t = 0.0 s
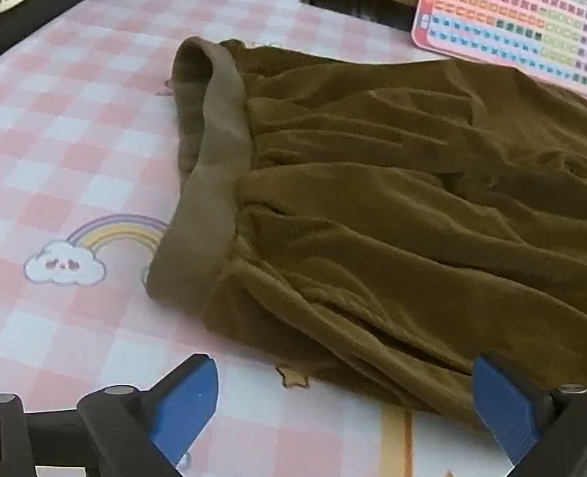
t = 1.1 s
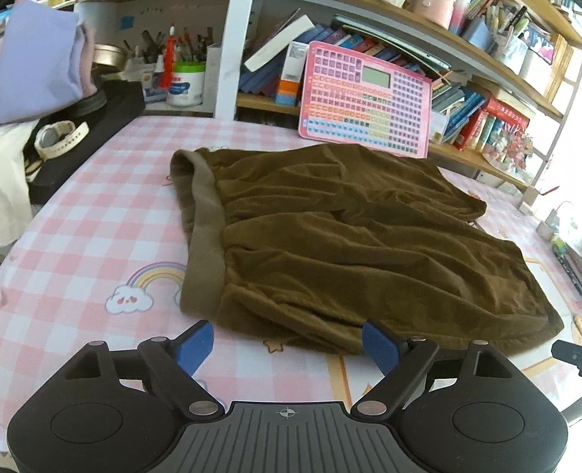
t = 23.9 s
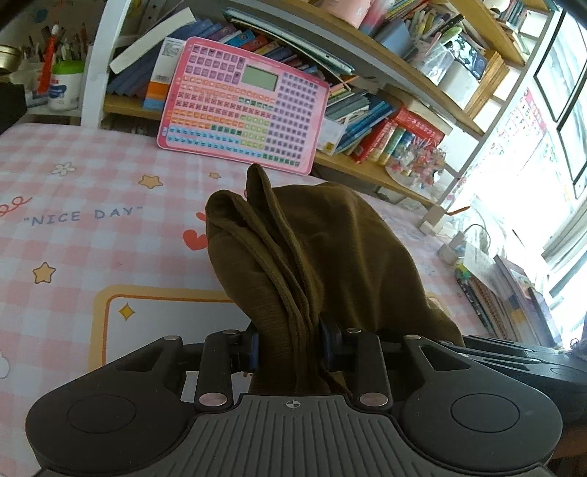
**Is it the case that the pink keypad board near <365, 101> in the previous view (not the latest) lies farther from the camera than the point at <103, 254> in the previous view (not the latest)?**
Yep

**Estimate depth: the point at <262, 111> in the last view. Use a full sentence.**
The range from the camera to the point at <262, 111> in the last view is 0.459 m.

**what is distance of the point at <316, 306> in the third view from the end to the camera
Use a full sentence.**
The point at <316, 306> in the third view from the end lies at roughly 0.223 m from the camera.

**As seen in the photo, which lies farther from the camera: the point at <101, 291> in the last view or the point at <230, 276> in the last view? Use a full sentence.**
For the point at <101, 291> in the last view versus the point at <230, 276> in the last view, the deeper object is the point at <101, 291> in the last view.

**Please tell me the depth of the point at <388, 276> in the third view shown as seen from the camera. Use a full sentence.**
The point at <388, 276> in the third view shown appears at a camera distance of 0.168 m.

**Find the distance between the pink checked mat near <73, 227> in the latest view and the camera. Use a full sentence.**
The camera sees the pink checked mat near <73, 227> in the latest view at a depth of 0.221 m.

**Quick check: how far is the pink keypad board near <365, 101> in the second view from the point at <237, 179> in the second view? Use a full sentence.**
Measured in 3D, the distance from the pink keypad board near <365, 101> in the second view to the point at <237, 179> in the second view is 0.370 m.

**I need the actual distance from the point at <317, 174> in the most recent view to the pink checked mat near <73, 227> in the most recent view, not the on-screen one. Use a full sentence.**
The distance separating the point at <317, 174> in the most recent view and the pink checked mat near <73, 227> in the most recent view is roughly 0.541 m.

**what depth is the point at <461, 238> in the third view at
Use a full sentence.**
The estimated depth of the point at <461, 238> in the third view from the camera is 0.568 m.

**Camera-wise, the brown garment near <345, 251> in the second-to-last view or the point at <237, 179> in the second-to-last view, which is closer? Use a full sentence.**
Looking at the brown garment near <345, 251> in the second-to-last view and the point at <237, 179> in the second-to-last view, what sits nearer the lens is the brown garment near <345, 251> in the second-to-last view.

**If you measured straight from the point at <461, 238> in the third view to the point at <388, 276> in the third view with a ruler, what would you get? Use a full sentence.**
The straight-line distance between the point at <461, 238> in the third view and the point at <388, 276> in the third view is 0.525 m.

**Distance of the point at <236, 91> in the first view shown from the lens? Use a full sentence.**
The point at <236, 91> in the first view shown is at a depth of 0.345 m.

